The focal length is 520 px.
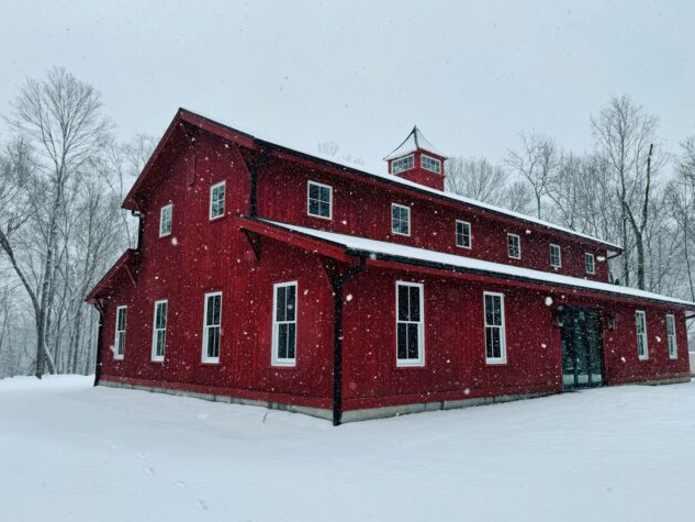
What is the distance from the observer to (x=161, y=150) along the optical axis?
1519 centimetres

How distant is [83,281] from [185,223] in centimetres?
1924

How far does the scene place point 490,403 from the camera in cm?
1266

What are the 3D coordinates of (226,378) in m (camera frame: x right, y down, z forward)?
(-2.79, 2.72, 12.20)

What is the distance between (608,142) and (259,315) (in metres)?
27.2

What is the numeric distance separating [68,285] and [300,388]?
26984 millimetres

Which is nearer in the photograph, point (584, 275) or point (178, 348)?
point (178, 348)

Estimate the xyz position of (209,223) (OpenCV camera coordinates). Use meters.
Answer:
(-3.57, -0.97, 13.63)

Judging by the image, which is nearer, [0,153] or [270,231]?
[270,231]

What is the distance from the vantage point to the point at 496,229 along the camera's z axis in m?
17.7

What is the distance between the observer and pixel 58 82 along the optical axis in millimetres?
26131

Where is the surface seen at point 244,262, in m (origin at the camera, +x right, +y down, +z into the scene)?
(-2.41, 0.03, 12.33)

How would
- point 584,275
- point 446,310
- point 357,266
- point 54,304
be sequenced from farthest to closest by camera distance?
1. point 54,304
2. point 584,275
3. point 446,310
4. point 357,266

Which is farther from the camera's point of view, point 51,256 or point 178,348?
point 51,256

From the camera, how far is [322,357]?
33.3ft

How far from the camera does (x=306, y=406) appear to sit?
10247 mm

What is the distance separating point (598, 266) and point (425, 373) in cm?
1494

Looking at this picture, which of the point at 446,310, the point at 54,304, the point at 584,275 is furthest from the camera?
the point at 54,304

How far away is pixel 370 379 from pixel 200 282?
573cm

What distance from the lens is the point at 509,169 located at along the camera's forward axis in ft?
118

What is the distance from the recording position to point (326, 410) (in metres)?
9.86

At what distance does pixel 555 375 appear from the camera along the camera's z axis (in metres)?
14.8

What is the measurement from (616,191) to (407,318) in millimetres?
25171
